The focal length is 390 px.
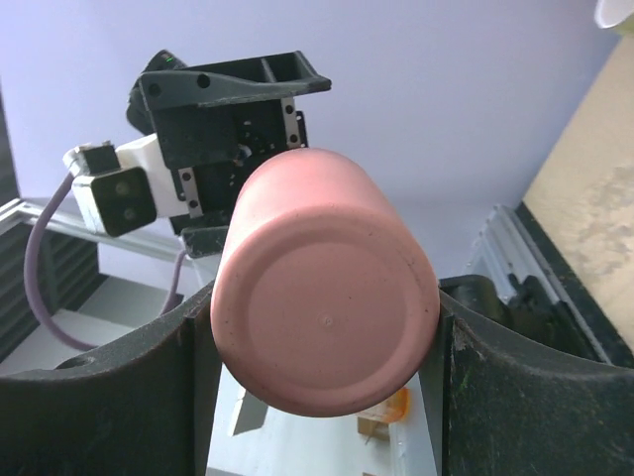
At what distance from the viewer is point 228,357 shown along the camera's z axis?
0.335 feet

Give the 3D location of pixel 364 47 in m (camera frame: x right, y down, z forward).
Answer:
(0.062, -0.298, 0.588)

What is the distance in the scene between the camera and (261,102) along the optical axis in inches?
10.69

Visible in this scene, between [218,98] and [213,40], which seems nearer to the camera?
[218,98]

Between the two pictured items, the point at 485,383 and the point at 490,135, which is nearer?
the point at 485,383

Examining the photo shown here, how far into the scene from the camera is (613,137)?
482 mm

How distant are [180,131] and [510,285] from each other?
1.802ft

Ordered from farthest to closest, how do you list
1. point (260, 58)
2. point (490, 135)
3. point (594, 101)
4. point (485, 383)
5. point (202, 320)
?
point (490, 135)
point (594, 101)
point (260, 58)
point (202, 320)
point (485, 383)

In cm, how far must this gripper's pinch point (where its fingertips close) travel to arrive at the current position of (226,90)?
13.6

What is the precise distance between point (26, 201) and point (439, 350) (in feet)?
3.111

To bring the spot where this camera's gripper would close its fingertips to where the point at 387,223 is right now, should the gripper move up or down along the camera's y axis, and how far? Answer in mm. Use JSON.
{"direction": "up", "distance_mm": 21}

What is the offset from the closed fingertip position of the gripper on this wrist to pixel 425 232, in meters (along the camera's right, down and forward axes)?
(0.200, -0.037, 0.608)

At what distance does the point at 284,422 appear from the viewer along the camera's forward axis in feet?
8.286

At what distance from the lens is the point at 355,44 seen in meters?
0.586

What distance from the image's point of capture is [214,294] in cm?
9.9

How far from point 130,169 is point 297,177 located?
192mm

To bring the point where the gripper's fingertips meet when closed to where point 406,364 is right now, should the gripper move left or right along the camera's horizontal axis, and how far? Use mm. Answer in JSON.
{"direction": "right", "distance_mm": 23}

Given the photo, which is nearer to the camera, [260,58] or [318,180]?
[318,180]

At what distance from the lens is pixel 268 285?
3.82 inches

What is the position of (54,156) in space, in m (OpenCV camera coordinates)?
(-0.512, -0.166, 0.732)

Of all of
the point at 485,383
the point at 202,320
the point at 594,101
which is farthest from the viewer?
the point at 594,101

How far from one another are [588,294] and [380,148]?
379mm

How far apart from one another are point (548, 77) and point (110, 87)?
2.312ft

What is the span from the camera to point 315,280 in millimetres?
97

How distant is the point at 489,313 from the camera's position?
1.460 feet

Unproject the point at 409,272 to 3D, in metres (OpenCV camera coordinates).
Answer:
(0.022, 0.007, 0.098)

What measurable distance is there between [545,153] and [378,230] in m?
0.675
